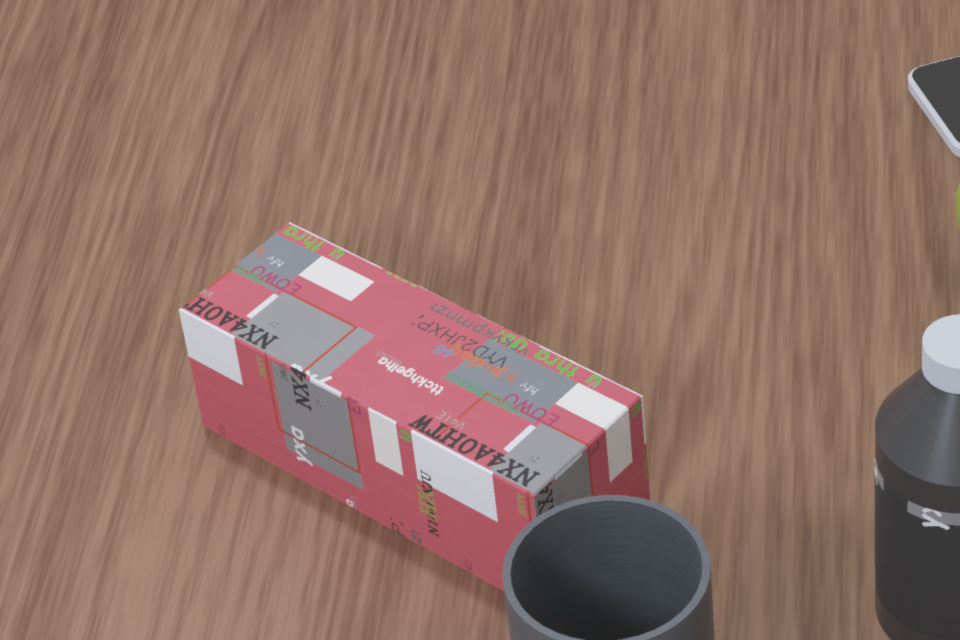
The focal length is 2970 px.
What is the depth value of the box seen at <405, 400>? [cm] Just the number. -> 122
Calculate the distance from the box seen at <405, 400> to point <401, 491>. [cm] Just the number. -> 4
Does the gap between the lens and point <484, 433> exceed 53cm? Yes or no? -> Yes.
Distance of point <20, 473> from the lens? [cm] Just the number. -> 131
How far into the scene is point <283, 241>, counting from the camera? [cm] Just the number. -> 130
How far into the scene is point <619, 373>, counting from the camera? [cm] Just the number. -> 132
